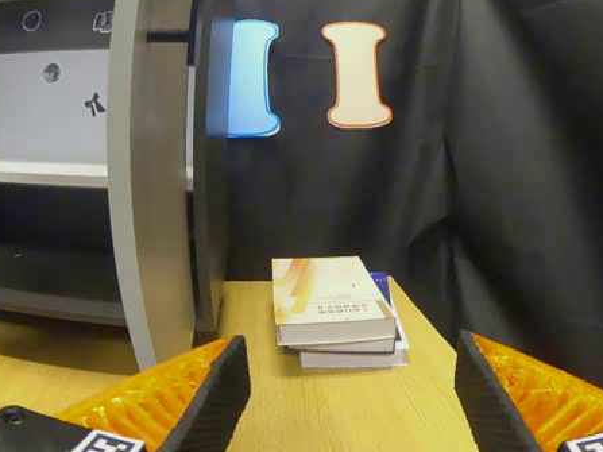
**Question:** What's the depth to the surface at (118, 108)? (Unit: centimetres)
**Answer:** about 22.8 centimetres

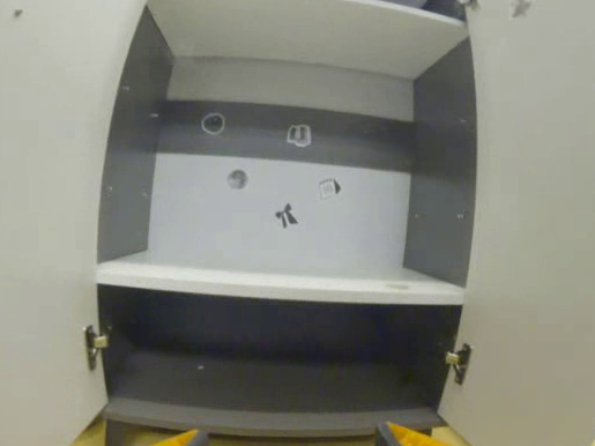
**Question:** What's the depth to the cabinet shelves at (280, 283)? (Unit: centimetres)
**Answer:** about 42.2 centimetres

